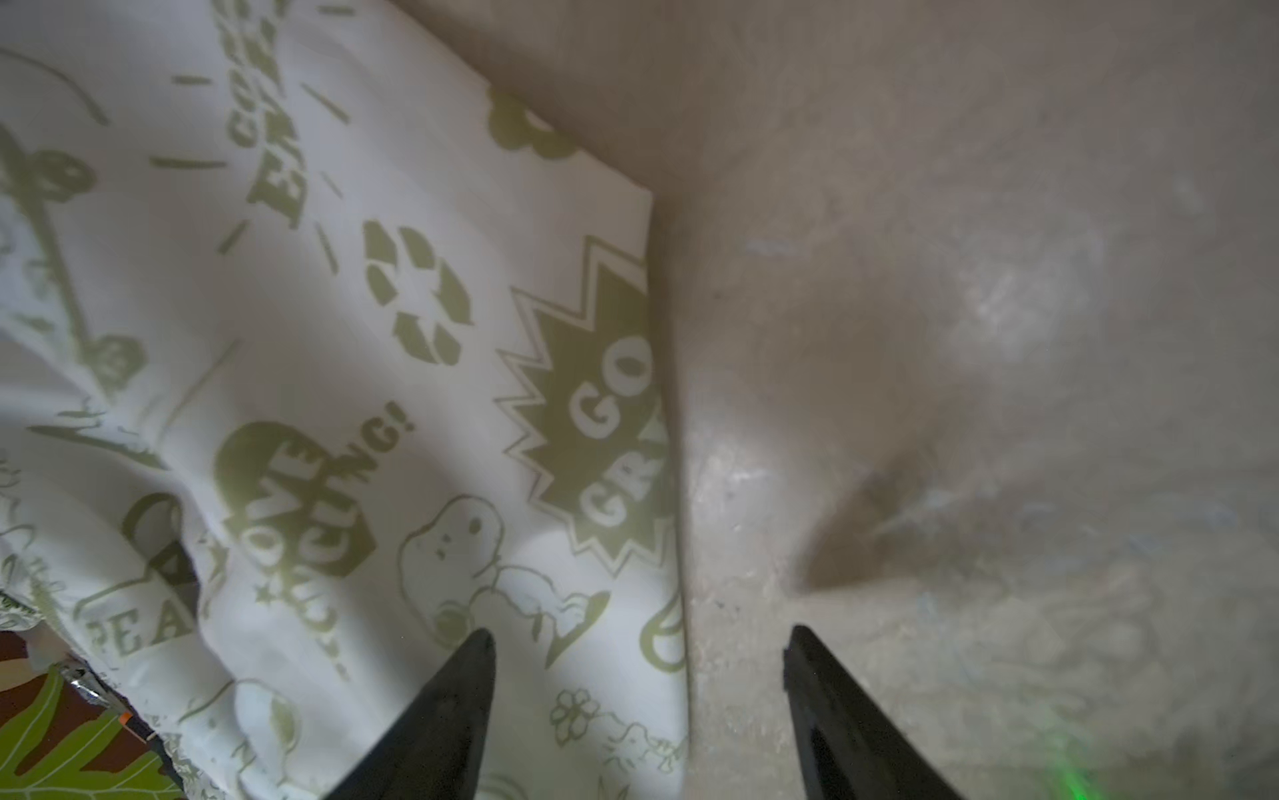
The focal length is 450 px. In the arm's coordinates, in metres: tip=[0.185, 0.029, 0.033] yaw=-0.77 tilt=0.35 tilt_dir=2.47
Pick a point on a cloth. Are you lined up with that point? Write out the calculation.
Cloth: pixel (335, 426)
Where the gripper would land: (655, 611)
Error right in the picture ~ -0.064 m
Error up in the picture ~ 0.041 m
Picture right, in the arm's axes = (cos(yaw), sin(yaw)) = (cos(-0.77), sin(-0.77)) = (0.718, -0.696)
Picture up, in the arm's axes = (-sin(yaw), cos(yaw)) = (0.696, 0.718)
Move = error right * picture right + error up * picture up = -0.064 * (0.718, -0.696) + 0.041 * (0.696, 0.718) = (-0.017, 0.074) m
Target = tip + move = (0.185, 0.029) + (-0.017, 0.074) = (0.168, 0.103) m
Length of the move = sqrt((-0.017)**2 + 0.074**2) = 0.076 m
Lined up (within 0.02 m)? 0.076 >= 0.02, so no
